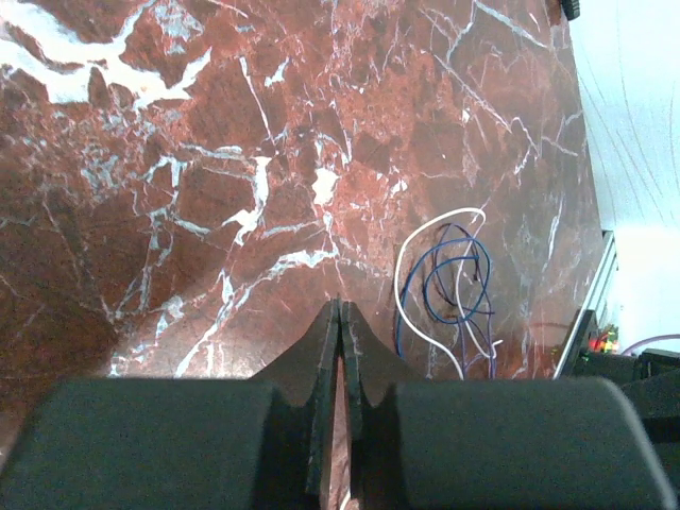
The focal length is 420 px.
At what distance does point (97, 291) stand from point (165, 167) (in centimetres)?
5.0

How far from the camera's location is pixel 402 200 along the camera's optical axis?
10.25 inches

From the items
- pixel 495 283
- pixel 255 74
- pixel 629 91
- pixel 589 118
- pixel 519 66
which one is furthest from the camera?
pixel 589 118

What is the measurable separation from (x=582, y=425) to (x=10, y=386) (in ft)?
0.479

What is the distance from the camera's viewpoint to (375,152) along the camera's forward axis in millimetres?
242

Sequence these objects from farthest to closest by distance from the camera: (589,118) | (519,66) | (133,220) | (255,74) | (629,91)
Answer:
(589,118) → (629,91) → (519,66) → (255,74) → (133,220)

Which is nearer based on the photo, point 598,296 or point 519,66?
point 519,66

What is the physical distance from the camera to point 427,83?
11.21 inches

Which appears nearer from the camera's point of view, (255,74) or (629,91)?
(255,74)

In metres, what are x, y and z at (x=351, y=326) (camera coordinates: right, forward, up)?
(0.003, 0.113, -0.019)

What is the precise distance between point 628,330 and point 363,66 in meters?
0.772

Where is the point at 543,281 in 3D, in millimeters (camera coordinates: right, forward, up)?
(217, 444, -26)

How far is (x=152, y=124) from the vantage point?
150 millimetres

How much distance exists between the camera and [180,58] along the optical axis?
157 millimetres

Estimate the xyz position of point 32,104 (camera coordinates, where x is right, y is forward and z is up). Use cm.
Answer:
(-9.3, 12.4, 4.6)

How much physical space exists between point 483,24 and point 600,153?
40.1cm

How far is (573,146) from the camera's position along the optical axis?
534 millimetres

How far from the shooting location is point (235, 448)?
0.032m

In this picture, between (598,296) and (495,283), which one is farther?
(598,296)

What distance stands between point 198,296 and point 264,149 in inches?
2.79

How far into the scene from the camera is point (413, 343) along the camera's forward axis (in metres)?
0.267

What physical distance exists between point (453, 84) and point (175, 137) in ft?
0.751

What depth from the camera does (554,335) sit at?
0.468m
